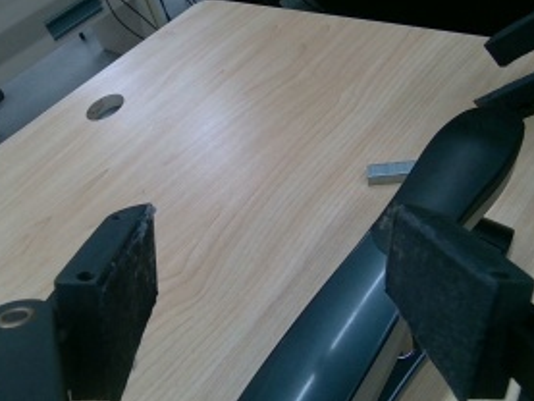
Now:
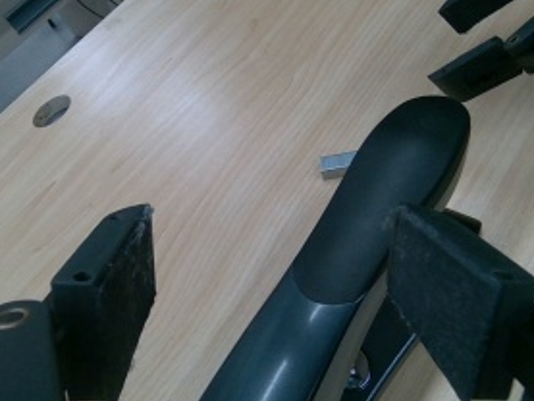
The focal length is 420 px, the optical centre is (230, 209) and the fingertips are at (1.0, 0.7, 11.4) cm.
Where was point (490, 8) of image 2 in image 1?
[530, 46]
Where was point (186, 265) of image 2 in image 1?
[237, 249]
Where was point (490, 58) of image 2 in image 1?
[533, 88]
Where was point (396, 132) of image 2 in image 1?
[461, 131]
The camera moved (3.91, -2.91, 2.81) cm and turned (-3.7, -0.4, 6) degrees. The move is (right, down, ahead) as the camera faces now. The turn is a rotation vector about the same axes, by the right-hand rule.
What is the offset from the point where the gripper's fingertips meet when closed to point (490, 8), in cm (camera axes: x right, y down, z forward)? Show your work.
Match in image 1: (530, 46)
Lens distortion: small
Without the rotation = (530, 46) rotated by (3.7, 0.4, -6) degrees = (523, -19)
Disparity in x = 523 - 490 = 33 px
Pixels from centre = 523 - 230 = 293 px
Depth = (focal length · move right - pixels from centre · move ahead) / disparity = (420 · 3.91 - 293 · 2.81) / 33 = (1642.2 - 823.33) / 33 = 818.87 / 33 = 24.8 cm
Right of the camera ≈ 15.6 cm
Down from the camera ≈ -12.0 cm
From the fingertips = (right, down, depth) - fingertips = (15.6, -12.0, 24.8) - (1.0, 0.7, 11.4) = (14.6, -12.7, 13.4) cm
Between the fingers? no
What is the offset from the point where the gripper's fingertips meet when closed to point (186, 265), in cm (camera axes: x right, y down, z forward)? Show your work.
Match in image 1: (237, 249)
Lens distortion: small
Without the rotation = (237, 249) rotated by (3.7, 0.4, -6) degrees = (243, 221)
Disparity in x = 243 - 186 = 57 px
Pixels from centre = 243 - 230 = 13 px
Depth = (focal length · move right - pixels from centre · move ahead) / disparity = (420 · 3.91 - 13 · 2.81) / 57 = (1642.2 - 36.53) / 57 = 1605.67 / 57 = 28.2 cm
Right of the camera = (x - centre x) · depth / focal length = (186 - 230) · 28.2 / 420 = -3.0 cm
Down from the camera = (y - centre y) · depth / focal length = (265 - 209) · 28.2 / 420 = 3.8 cm
From the fingertips = (right, down, depth) - fingertips = (-3.0, 3.8, 28.2) - (1.0, 0.7, 11.4) = (-4.0, 3.1, 16.8) cm
Between the fingers? no
